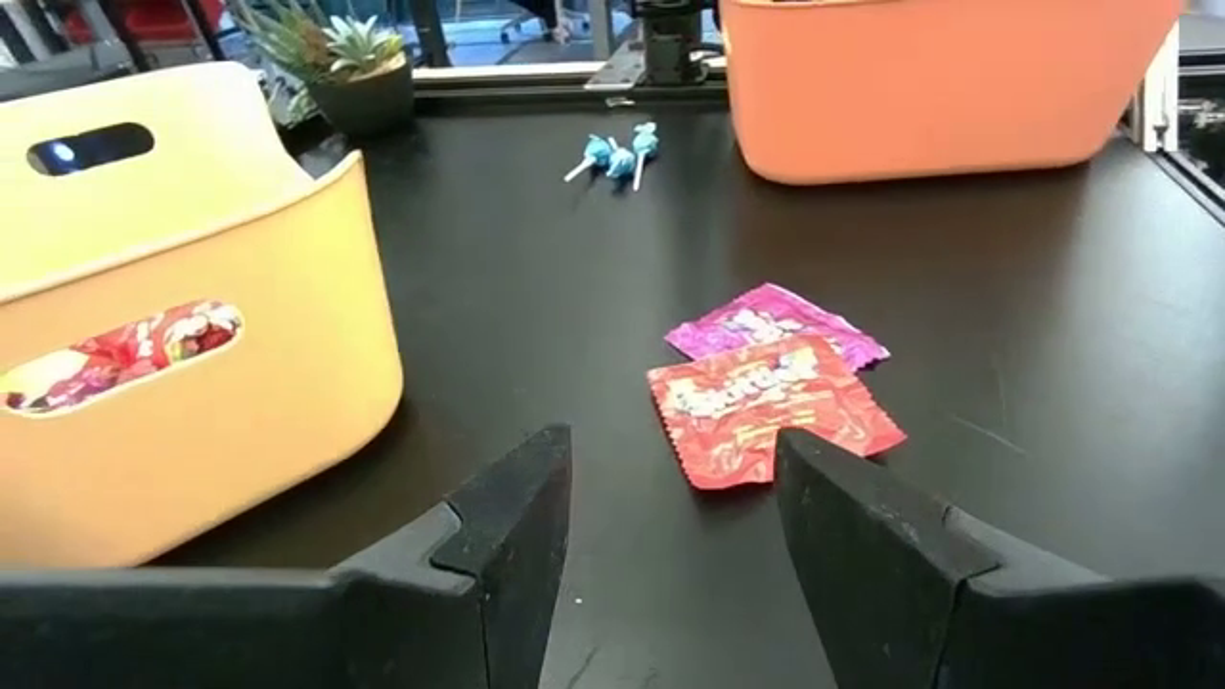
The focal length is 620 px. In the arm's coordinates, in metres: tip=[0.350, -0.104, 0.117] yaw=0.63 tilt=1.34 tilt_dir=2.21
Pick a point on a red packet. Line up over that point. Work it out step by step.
Red packet: pixel (758, 389)
Where the gripper would land: below the picture
Error right in the picture ~ 0.045 m
Error up in the picture ~ 0.131 m
Picture right, in the arm's axes = (cos(yaw), sin(yaw)) = (cos(0.63), sin(0.63)) = (0.808, 0.589)
Picture up, in the arm's axes = (-sin(yaw), cos(yaw)) = (-0.589, 0.808)
Move = error right * picture right + error up * picture up = 0.045 * (0.808, 0.589) + 0.131 * (-0.589, 0.808) = (-0.041, 0.132) m
New position = tip + move = (0.350, -0.104) + (-0.041, 0.132) = (0.309, 0.028) m
Distance to move = sqrt((-0.041)**2 + 0.132**2) = 0.138 m
Lined up before the move (within 0.02 m)? 0.138 >= 0.02, so no
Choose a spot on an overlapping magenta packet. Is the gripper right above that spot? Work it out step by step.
Overlapping magenta packet: pixel (768, 314)
Where the gripper would land: below the picture
Error right in the picture ~ 0.062 m
Error up in the picture ~ 0.195 m
Picture right, in the arm's axes = (cos(yaw), sin(yaw)) = (cos(0.63), sin(0.63)) = (0.808, 0.589)
Picture up, in the arm's axes = (-sin(yaw), cos(yaw)) = (-0.589, 0.808)
Move = error right * picture right + error up * picture up = 0.062 * (0.808, 0.589) + 0.195 * (-0.589, 0.808) = (-0.065, 0.194) m
New position = tip + move = (0.350, -0.104) + (-0.065, 0.194) = (0.285, 0.090) m
Distance to move = sqrt((-0.065)**2 + 0.194**2) = 0.205 m
Lined up (within 0.02 m)? 0.205 >= 0.02, so no
